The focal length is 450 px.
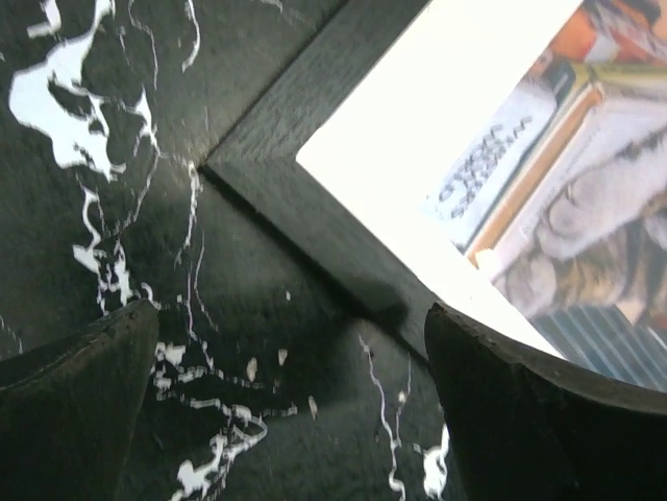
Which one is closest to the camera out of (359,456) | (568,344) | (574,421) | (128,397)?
(574,421)

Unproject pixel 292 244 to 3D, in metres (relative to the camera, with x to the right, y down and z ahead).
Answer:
(-0.015, -0.002, 0.159)

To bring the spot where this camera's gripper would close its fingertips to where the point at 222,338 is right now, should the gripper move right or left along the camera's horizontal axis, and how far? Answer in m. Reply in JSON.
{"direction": "left", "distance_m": 0.024}

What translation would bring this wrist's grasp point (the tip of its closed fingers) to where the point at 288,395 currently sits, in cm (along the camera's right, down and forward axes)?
(-0.2, 3.4, 1.6)

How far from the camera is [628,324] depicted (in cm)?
21.3

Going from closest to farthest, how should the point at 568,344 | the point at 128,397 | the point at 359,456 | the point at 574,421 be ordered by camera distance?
1. the point at 574,421
2. the point at 128,397
3. the point at 359,456
4. the point at 568,344

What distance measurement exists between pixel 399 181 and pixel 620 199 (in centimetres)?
10.9

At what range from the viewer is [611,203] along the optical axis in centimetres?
20.3

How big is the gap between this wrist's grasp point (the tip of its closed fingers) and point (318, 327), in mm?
21

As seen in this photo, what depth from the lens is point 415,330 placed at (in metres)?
0.175

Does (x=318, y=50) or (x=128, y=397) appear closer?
(x=128, y=397)

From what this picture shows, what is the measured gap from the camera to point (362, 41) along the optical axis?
161mm

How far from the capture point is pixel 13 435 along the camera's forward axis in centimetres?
6.9

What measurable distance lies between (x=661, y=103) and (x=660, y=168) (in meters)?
0.028

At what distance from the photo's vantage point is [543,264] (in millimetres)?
190

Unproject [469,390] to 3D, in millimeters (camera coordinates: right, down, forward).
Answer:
(34, 35, 115)

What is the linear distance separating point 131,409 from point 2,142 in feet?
0.290

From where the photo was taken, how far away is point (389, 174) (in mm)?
163

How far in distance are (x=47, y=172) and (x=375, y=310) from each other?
0.120 meters

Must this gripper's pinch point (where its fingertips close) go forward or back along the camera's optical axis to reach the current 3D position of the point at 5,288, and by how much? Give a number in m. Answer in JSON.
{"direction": "back", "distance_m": 0.018}

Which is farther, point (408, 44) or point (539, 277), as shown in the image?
point (539, 277)

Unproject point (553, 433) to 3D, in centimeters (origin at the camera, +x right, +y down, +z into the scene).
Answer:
(3.7, 3.1, 7.9)

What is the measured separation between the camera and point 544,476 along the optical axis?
0.266ft

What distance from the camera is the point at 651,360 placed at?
22.1 cm

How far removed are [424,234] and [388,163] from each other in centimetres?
2.9

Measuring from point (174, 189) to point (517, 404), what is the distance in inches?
4.53

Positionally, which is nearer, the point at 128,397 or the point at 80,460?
the point at 80,460
